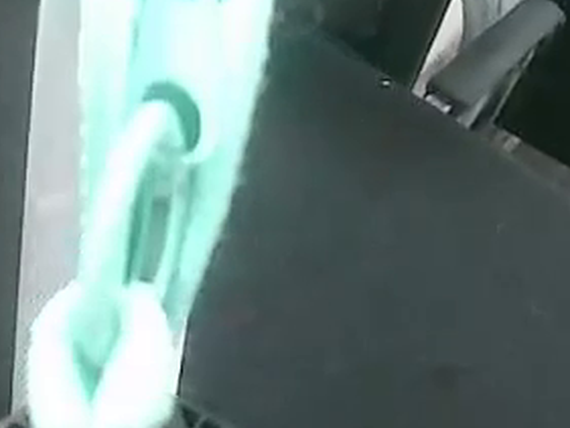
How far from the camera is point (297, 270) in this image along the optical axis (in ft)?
1.257

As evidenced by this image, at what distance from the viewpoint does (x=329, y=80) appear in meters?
0.479

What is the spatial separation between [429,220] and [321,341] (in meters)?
0.095

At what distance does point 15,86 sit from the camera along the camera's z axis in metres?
0.412

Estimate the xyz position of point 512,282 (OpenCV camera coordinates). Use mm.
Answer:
(99, 31, 415)

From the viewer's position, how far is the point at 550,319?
1.334ft

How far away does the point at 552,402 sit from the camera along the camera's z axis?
37.6 cm

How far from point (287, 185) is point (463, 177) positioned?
0.093 m

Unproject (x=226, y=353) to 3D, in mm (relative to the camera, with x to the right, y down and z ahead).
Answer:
(-22, 53, 344)

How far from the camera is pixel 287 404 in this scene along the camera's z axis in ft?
1.102

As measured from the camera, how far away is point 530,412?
0.369m

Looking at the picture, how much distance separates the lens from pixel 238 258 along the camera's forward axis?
14.89 inches

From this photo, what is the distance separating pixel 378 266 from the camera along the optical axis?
0.398m

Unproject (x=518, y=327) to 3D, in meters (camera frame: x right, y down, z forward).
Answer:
(0.097, 0.048, 0.398)
